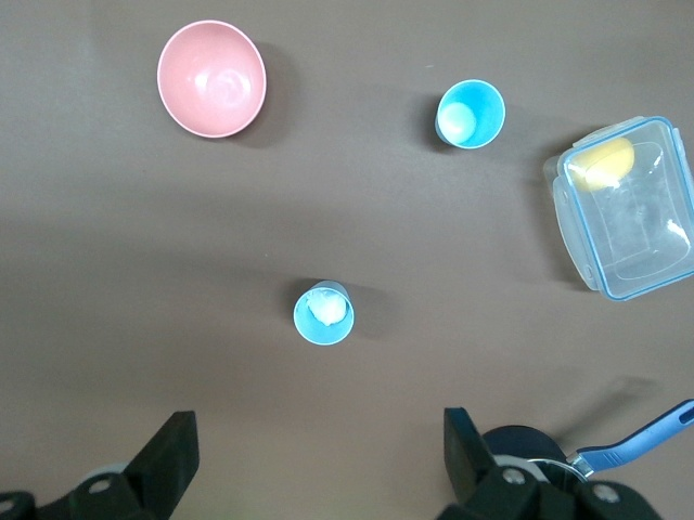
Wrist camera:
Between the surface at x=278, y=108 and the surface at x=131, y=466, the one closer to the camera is the surface at x=131, y=466.
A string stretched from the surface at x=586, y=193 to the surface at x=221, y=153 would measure 18.6 inches.
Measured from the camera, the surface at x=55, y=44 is 21.7 inches away.
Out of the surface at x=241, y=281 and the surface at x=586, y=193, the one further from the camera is the surface at x=241, y=281.
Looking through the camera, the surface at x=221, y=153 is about 22.5 inches away.
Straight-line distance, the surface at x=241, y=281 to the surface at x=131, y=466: 19.8 inches.
